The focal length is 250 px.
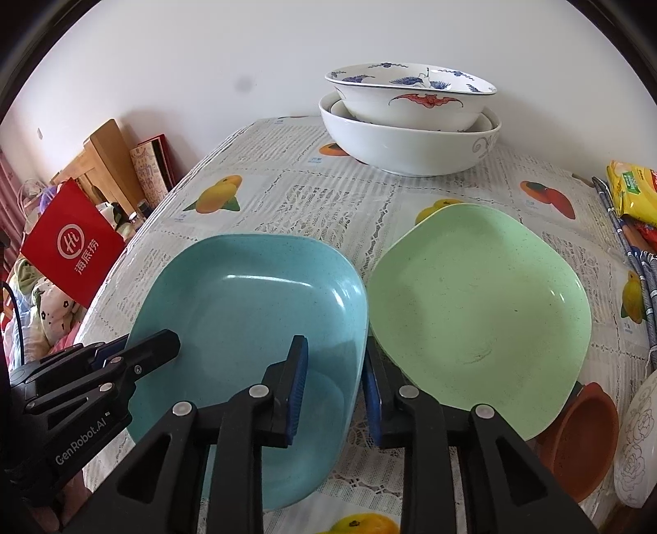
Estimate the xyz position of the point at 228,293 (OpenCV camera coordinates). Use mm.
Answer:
(-71, 9, 160)

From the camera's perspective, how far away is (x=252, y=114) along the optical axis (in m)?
0.386

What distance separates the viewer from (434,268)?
0.170 m

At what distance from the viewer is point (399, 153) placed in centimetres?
18.5

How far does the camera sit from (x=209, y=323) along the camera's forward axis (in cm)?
15.2

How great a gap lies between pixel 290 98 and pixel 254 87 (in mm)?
75

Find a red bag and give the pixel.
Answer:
(74, 246)

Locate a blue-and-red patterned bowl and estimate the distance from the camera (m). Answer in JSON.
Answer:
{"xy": [410, 98], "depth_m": 0.153}

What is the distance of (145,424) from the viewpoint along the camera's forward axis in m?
0.102

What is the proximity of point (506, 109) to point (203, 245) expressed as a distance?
41.4 cm

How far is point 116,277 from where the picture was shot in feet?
0.707

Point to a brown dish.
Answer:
[583,435]

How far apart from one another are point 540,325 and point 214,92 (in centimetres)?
59.8

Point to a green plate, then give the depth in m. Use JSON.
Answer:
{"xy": [480, 312], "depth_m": 0.148}

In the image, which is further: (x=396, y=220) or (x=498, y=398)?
(x=396, y=220)

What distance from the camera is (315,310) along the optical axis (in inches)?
5.72

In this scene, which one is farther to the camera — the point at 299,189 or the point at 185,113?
the point at 185,113

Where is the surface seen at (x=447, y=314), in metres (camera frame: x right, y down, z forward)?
(0.074, 0.022, 0.152)

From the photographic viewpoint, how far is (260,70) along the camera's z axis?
30.9 centimetres

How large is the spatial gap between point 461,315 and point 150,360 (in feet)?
0.626

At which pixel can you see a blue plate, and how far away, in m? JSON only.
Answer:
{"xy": [254, 304], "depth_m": 0.154}

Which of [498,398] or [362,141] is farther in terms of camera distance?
[362,141]

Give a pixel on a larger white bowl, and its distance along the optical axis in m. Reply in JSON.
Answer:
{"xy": [410, 143], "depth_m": 0.172}
